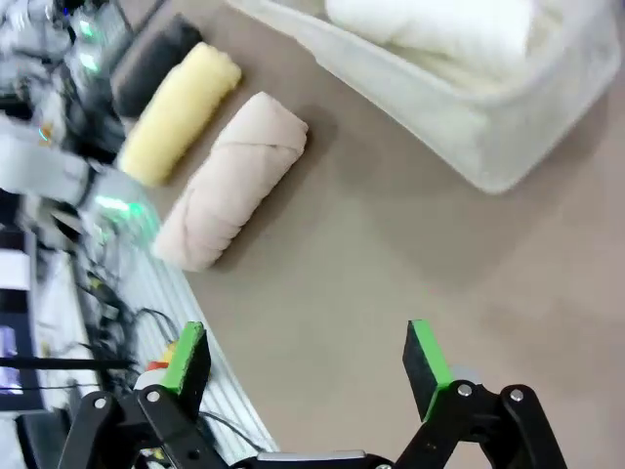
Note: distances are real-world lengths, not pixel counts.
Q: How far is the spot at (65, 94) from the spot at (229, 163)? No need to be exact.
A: about 217 centimeters
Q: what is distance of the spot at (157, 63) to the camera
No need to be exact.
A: about 51 centimeters
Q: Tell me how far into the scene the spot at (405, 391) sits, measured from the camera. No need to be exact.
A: about 27 centimeters
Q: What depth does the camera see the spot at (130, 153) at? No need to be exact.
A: about 45 centimeters
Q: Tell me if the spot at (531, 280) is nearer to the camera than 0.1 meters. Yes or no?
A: no
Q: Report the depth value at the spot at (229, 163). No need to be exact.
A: about 34 centimeters
